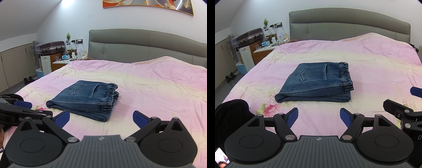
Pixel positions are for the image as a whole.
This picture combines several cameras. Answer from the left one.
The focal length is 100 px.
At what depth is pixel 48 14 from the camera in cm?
177.2

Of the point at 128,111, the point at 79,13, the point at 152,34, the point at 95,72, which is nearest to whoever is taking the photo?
the point at 128,111

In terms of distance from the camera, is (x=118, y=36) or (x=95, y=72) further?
(x=118, y=36)

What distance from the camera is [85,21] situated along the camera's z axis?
1528mm

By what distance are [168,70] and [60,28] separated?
2203mm

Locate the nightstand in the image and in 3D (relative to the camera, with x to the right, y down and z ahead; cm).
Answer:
(59,62), at (-79.8, -40.0, 163.6)

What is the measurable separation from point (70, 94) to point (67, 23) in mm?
1920

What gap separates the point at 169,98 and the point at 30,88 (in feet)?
2.990

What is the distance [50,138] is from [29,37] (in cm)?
333.7

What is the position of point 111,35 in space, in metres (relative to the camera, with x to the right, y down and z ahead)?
(0.112, -0.711, 1.303)

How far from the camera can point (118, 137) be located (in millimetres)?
56

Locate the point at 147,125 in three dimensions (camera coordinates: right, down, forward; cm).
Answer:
(3.8, 3.5, 7.0)

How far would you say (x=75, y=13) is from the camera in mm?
1531

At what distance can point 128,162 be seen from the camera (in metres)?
0.035

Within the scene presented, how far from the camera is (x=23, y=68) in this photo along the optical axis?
2.104 m

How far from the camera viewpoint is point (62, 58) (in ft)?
5.986

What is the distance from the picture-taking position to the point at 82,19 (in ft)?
5.028

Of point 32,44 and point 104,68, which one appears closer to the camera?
point 104,68
